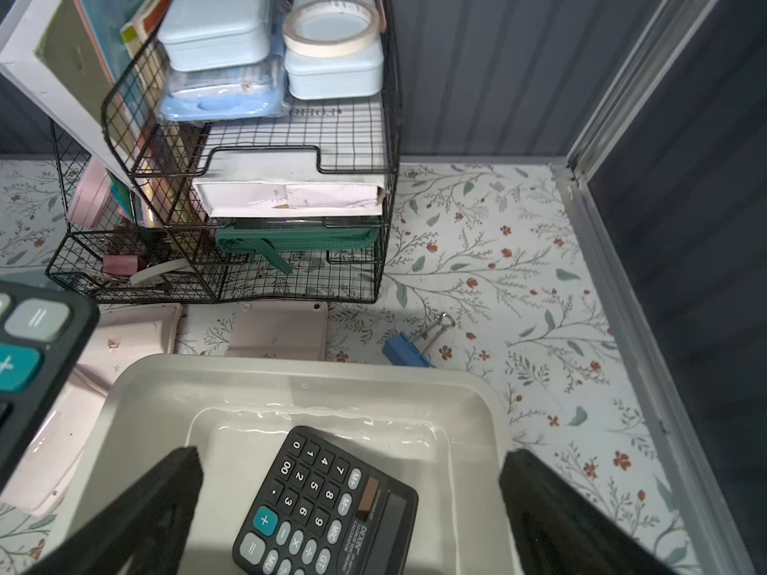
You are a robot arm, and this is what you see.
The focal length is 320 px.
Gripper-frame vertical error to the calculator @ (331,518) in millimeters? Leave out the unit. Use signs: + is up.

-223

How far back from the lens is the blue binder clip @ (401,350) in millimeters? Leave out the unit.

388

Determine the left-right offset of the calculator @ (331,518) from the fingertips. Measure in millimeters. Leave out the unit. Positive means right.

-22

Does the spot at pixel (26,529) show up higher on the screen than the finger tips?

no

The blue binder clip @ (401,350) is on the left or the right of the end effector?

right

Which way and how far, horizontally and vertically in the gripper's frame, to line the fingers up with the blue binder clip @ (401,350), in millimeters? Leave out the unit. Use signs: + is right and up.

55, -154

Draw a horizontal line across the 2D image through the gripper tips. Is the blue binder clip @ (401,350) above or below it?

above

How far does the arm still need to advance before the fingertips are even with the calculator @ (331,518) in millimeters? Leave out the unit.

110

